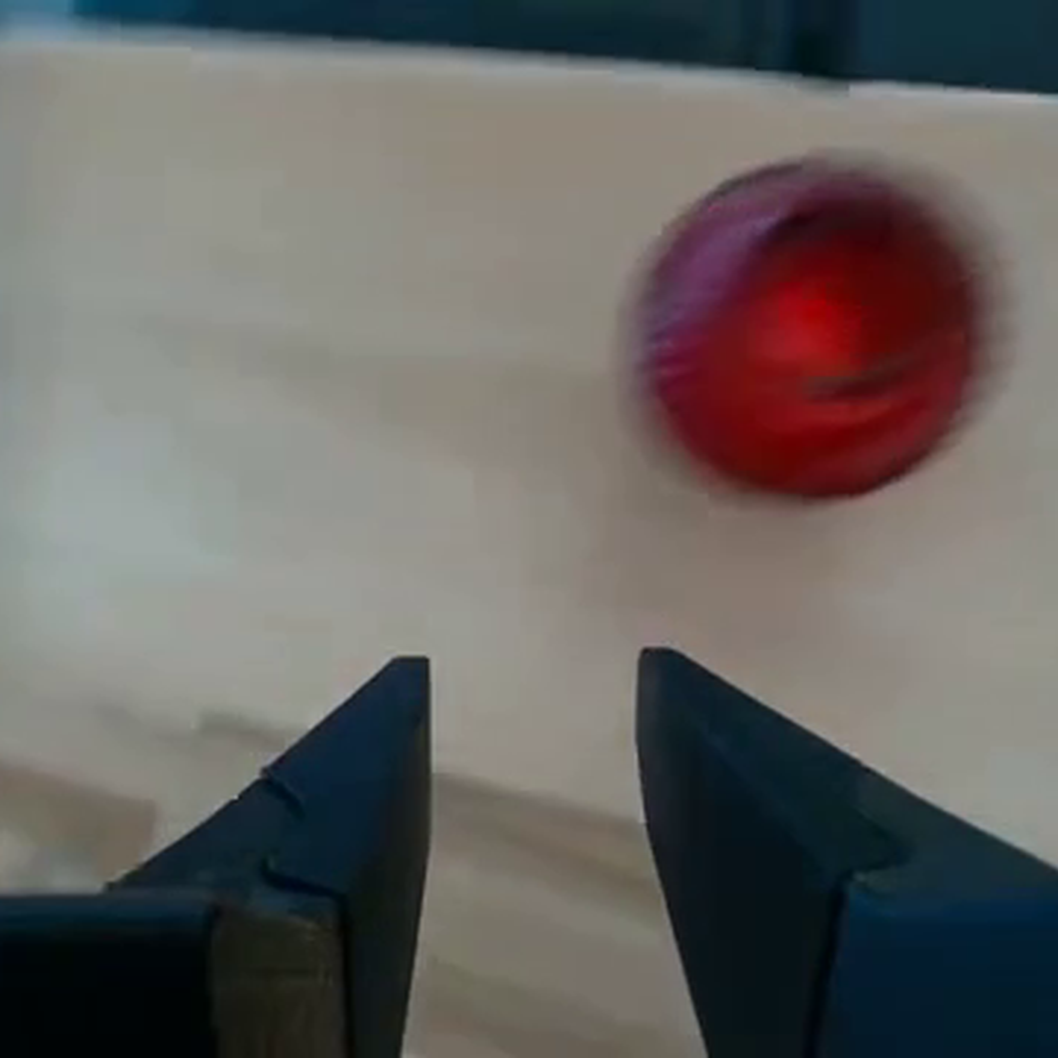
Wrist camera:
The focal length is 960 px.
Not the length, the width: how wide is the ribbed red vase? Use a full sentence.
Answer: Side to side, the width of the ribbed red vase is about 2.1 in.
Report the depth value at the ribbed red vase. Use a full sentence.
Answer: The ribbed red vase has a depth from the camera of 6.0 in.
